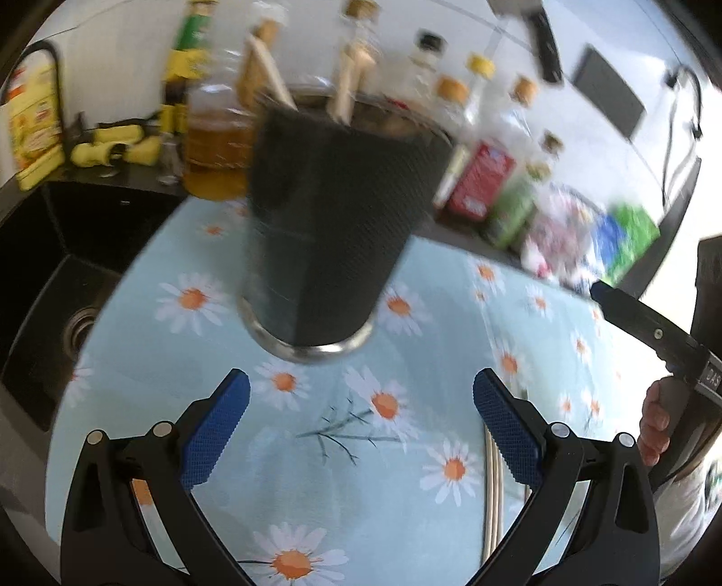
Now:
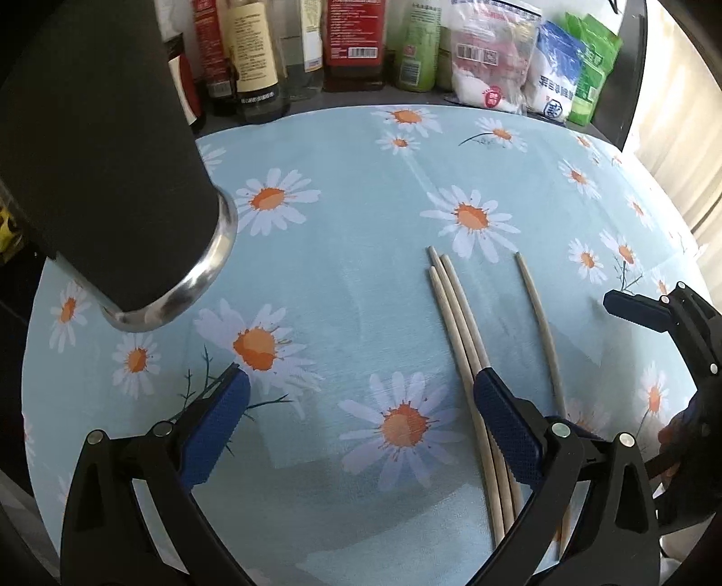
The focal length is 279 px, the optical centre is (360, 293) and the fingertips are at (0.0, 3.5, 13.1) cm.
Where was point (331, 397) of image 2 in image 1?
[423, 444]
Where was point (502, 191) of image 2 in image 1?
[530, 348]
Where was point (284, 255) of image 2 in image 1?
[408, 353]
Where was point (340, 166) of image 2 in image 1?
[444, 301]
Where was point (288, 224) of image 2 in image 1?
[412, 332]
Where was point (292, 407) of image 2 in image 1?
[401, 445]
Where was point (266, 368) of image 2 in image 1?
[389, 418]
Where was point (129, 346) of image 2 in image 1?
[277, 369]
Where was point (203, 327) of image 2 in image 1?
[350, 380]
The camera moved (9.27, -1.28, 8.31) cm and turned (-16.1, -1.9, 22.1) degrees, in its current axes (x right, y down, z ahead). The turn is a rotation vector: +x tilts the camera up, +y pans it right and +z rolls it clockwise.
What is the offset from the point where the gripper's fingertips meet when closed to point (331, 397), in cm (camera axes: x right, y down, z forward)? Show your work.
Same point in image 1: (423, 444)
Lens distortion: too large to triangulate
Estimated depth ~ 11.4 cm
Right of the camera ~ -1.3 cm
Down from the camera ~ 4.5 cm
From the fingertips = (right, down, depth) - fingertips = (-1.3, 4.5, 11.4) - (0.0, 3.5, 13.1) = (-1.3, 1.0, -1.7) cm
Between the fingers? yes
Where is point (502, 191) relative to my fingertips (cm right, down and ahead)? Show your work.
Same point in image 1: (530, 348)
Lens distortion: too large to triangulate
Estimated depth ~ 18.3 cm
Right of the camera ~ 10.8 cm
Down from the camera ~ -7.8 cm
From the fingertips = (right, down, depth) - fingertips = (10.8, -7.8, 18.3) - (0.0, 3.5, 13.1) = (10.8, -11.3, 5.2) cm
Between the fingers? no
